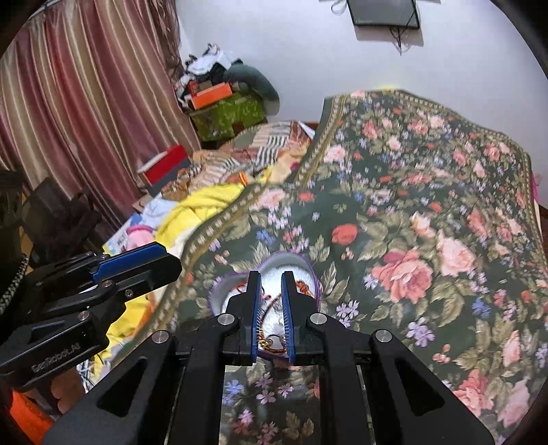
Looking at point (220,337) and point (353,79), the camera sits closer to point (220,337).
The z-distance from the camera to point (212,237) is 29 centimeters.
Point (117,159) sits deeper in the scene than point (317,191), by 96 centimeters.
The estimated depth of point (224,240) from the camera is 27 centimeters.
